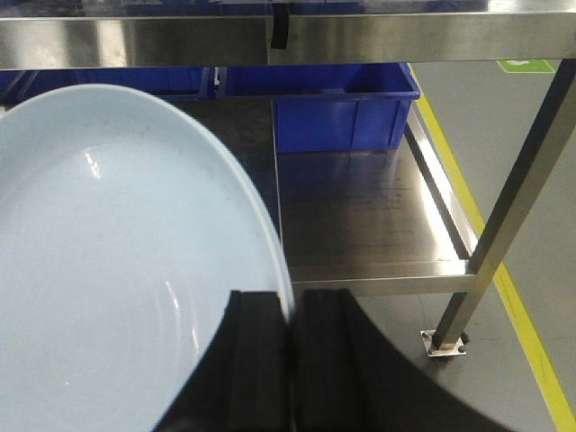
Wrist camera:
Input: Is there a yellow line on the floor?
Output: Yes, there is.
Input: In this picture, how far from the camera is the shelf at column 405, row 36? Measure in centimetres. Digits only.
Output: 53.2
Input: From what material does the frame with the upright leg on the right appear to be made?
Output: It appears to be made of shiny metal, probably stainless steel.
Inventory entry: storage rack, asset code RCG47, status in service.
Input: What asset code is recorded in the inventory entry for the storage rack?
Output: RCG47
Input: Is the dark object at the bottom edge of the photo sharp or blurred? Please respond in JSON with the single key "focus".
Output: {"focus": "blurred"}
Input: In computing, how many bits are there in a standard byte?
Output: Eight bits
